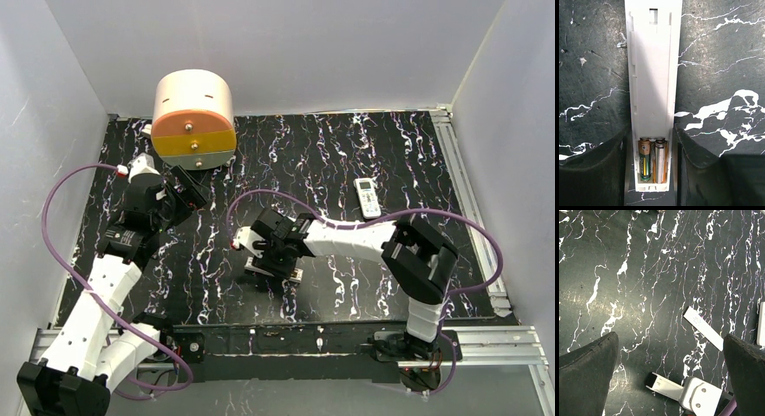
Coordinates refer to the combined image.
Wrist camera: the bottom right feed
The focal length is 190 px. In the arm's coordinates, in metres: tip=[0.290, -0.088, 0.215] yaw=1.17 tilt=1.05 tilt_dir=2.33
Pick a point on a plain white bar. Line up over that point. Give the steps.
Plain white bar: pixel (702, 328)
Spot straight below the gripper: (603, 329)
Offset right in the picture ≈ 0.224 m
Offset up in the picture ≈ -0.001 m
Picture right, in the arm's axes = (cos(yaw), sin(yaw)) = (cos(1.17), sin(1.17)) = (0.390, 0.921)
Picture up, in the arm's axes = (-sin(yaw), cos(yaw)) = (-0.921, 0.390)
Move = offset right · picture right + offset up · picture up = 0.224 · (0.390, 0.921) + (-0.001) · (-0.921, 0.390) = (0.088, 0.206) m
New position = tip + move = (0.290, -0.088) + (0.088, 0.206) = (0.378, 0.118) m
Distance to move = √(0.088² + 0.206²) = 0.224 m
Lined up to begin with (within 0.02 m)? 0.224 ≥ 0.02, so no
